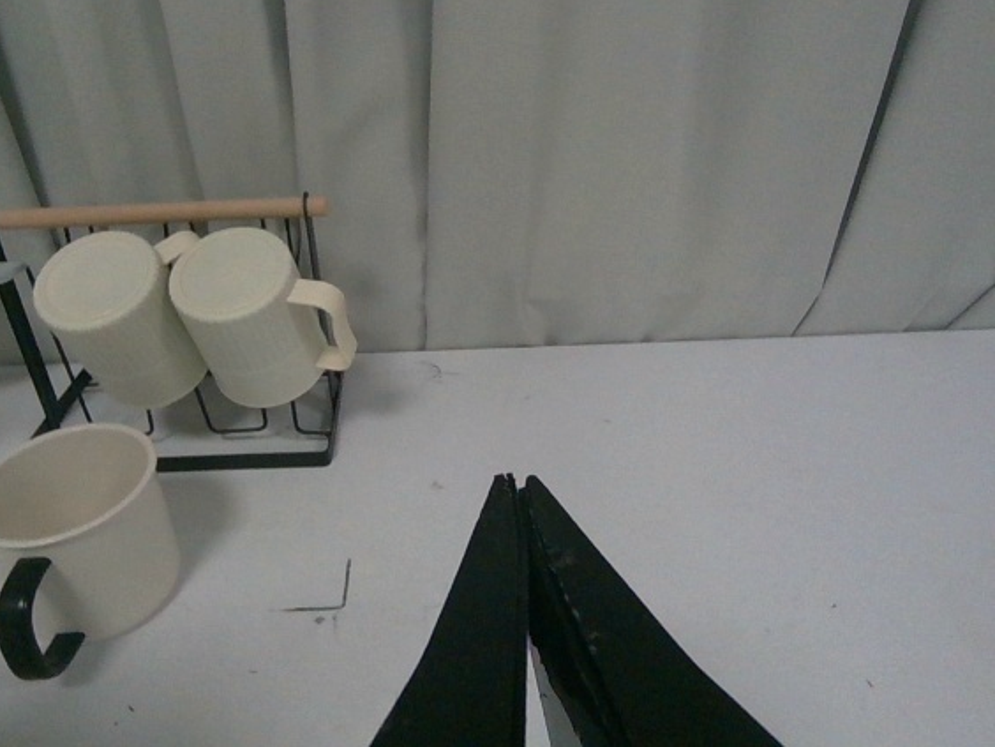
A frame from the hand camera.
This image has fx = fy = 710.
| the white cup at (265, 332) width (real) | 7.5 cm. |
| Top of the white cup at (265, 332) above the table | 16.7 cm. |
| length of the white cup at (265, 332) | 11.6 cm. |
